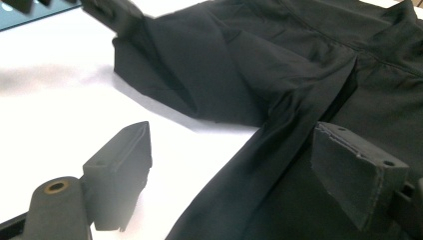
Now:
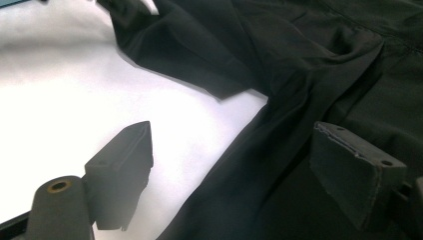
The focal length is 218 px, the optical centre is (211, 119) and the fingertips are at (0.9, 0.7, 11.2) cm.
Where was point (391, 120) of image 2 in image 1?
[366, 130]
